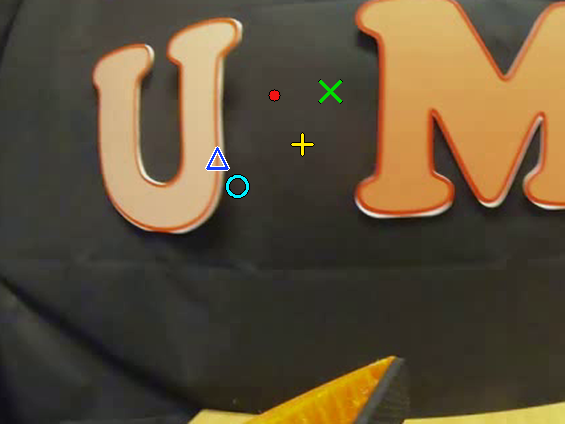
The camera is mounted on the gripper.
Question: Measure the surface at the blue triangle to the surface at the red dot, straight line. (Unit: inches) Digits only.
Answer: 4.9

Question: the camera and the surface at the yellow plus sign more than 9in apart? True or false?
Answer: true

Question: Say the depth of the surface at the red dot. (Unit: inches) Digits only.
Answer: 21.9

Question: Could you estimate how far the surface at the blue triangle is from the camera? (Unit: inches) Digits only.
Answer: 23.1

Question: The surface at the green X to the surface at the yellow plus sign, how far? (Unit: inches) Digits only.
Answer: 3.3

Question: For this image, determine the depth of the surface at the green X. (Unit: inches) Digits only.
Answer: 20.9

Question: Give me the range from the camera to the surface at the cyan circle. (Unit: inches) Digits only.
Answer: 23.3

